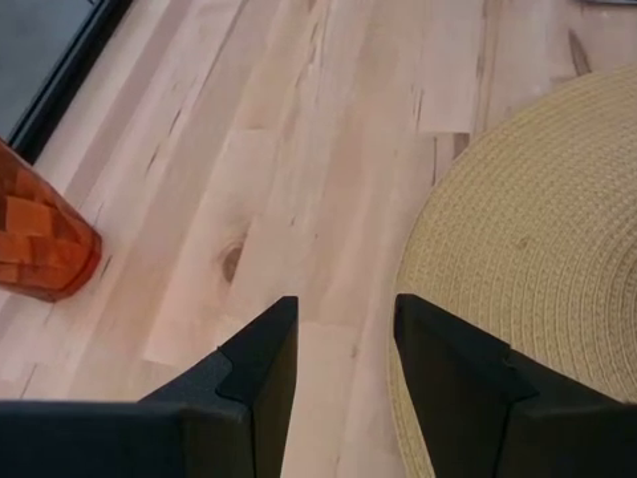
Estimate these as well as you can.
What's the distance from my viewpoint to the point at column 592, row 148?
It's about 25.3 centimeters away.

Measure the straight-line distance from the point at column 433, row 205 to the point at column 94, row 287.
roughly 23.5 centimeters

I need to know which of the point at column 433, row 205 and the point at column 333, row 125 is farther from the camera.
I think the point at column 333, row 125.

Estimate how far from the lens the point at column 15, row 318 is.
Maybe 30.1 centimeters.

